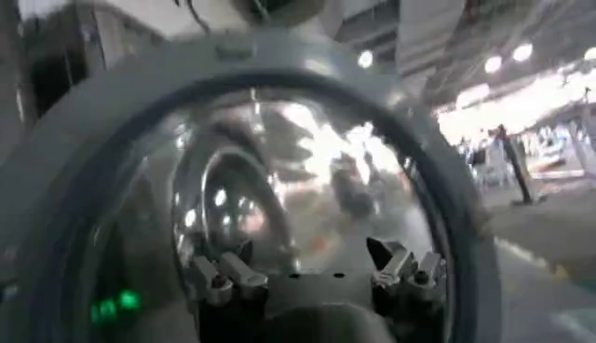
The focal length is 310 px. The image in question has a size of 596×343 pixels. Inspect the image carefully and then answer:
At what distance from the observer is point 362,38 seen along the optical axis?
244.02 inches

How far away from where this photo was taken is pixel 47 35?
38.9cm

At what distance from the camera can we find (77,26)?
43.0 centimetres

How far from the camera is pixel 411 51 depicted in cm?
680.7

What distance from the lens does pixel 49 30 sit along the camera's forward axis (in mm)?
396

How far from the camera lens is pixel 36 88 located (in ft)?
1.154

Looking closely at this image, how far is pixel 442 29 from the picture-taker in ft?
19.071

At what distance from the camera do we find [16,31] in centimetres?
35.5

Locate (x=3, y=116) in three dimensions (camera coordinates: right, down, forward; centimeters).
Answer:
(-30.7, -6.2, 31.8)

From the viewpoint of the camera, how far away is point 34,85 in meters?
0.351
